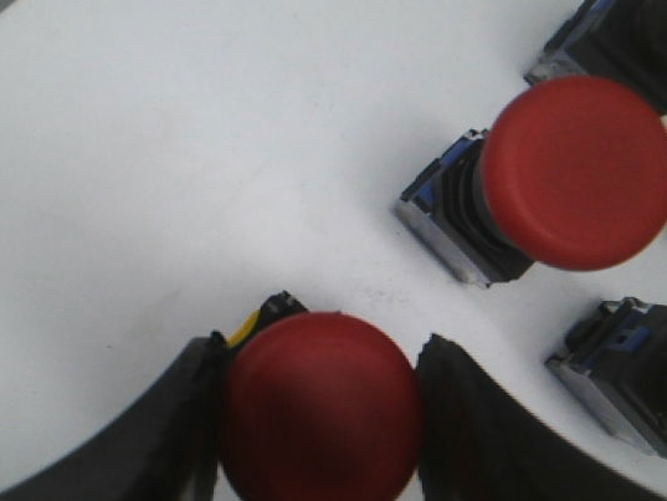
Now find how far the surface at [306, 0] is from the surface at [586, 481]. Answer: About 15.9 cm.
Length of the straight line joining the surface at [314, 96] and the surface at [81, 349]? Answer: About 10.1 cm.
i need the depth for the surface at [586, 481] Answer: About 7.5 cm.
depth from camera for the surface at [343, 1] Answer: About 19.0 cm.
